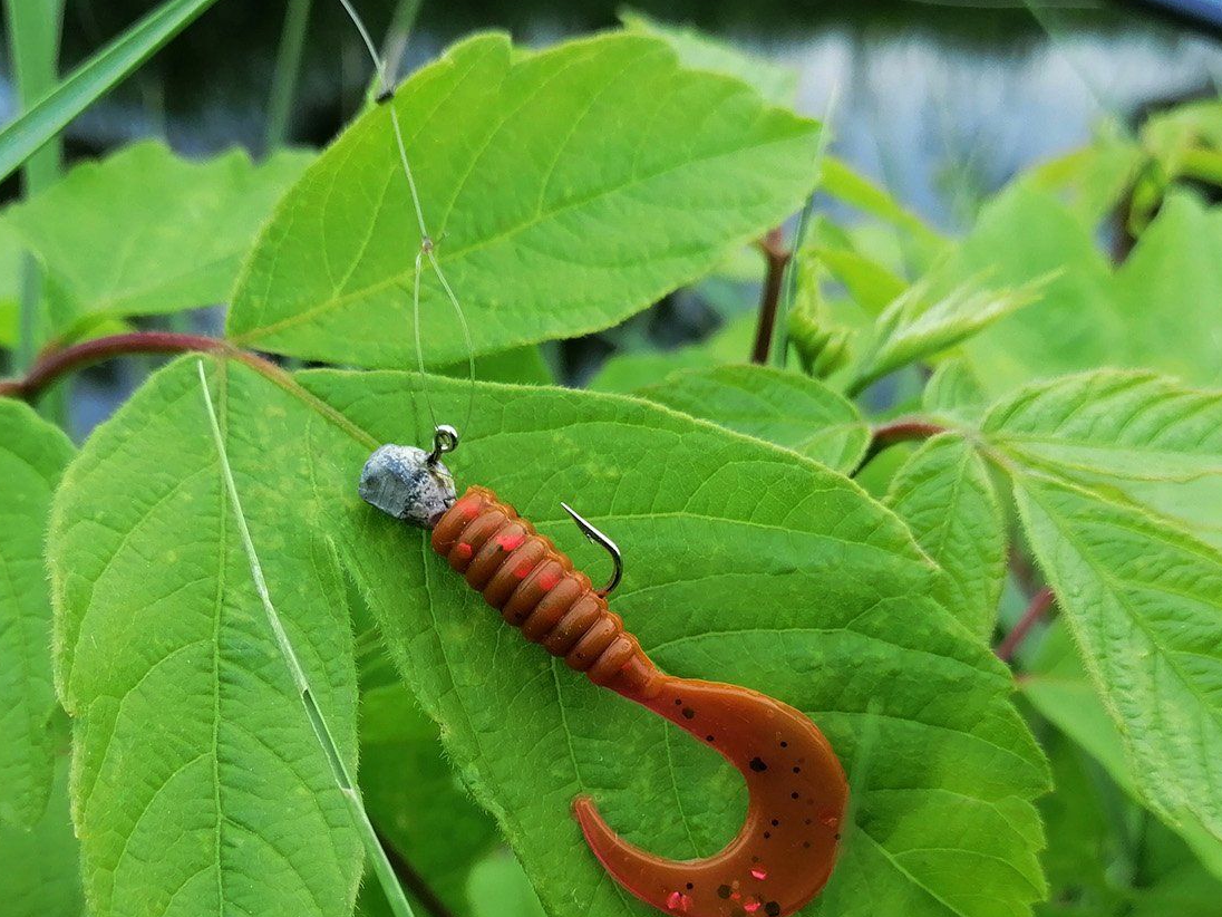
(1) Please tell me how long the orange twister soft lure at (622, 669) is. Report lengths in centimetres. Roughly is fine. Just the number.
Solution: 5
